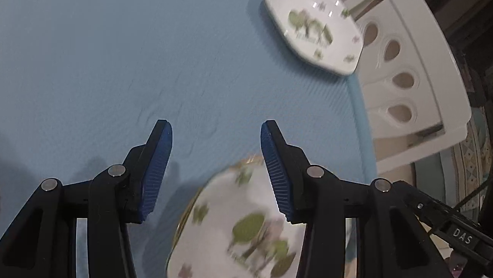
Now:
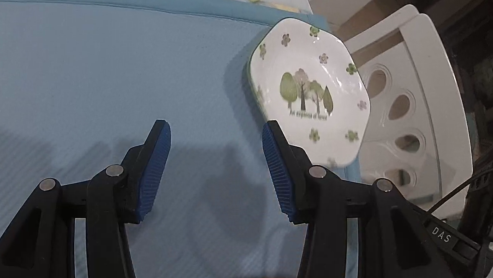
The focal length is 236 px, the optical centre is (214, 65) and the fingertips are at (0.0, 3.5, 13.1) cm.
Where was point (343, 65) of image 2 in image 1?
[338, 10]
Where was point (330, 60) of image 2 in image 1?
[328, 6]
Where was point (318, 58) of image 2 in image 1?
[318, 5]
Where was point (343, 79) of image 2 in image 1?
[339, 20]
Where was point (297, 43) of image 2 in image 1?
out of view
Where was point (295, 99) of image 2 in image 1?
[301, 28]
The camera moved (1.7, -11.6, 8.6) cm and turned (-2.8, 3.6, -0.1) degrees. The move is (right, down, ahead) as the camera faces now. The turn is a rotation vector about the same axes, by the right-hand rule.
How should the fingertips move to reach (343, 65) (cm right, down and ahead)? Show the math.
Same point in image 1: (338, 10)
Lens distortion: too large to triangulate
Depth ≈ 30.0 cm
Right of the camera ≈ 18.3 cm
Down from the camera ≈ -0.1 cm
From the fingertips = (right, down, depth) − fingertips = (18.3, -0.1, 30.0) − (0.0, 3.5, 13.1) = (18.3, -3.6, 16.9) cm
Between the fingers? no
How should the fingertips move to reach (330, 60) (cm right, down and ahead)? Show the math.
Same point in image 1: (328, 6)
Lens distortion: too large to triangulate
Depth ≈ 30.5 cm
Right of the camera ≈ 16.4 cm
Down from the camera ≈ -0.8 cm
From the fingertips = (right, down, depth) − fingertips = (16.4, -0.8, 30.5) − (0.0, 3.5, 13.1) = (16.4, -4.3, 17.4) cm
Between the fingers? no
